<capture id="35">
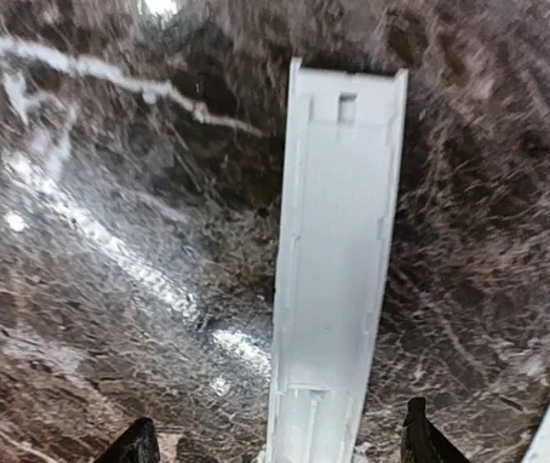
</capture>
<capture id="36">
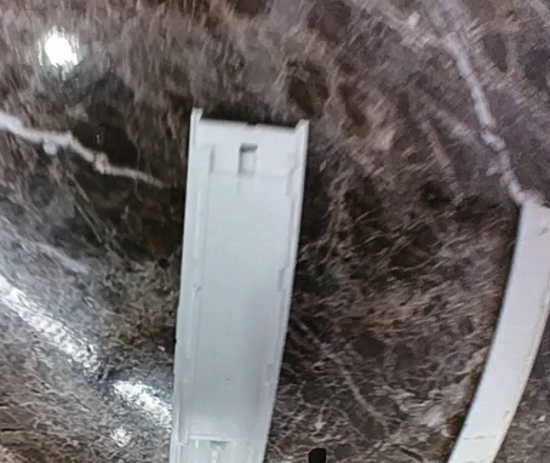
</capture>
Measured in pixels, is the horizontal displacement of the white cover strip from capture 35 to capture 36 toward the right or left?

left

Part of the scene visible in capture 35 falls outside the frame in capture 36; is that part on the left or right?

left

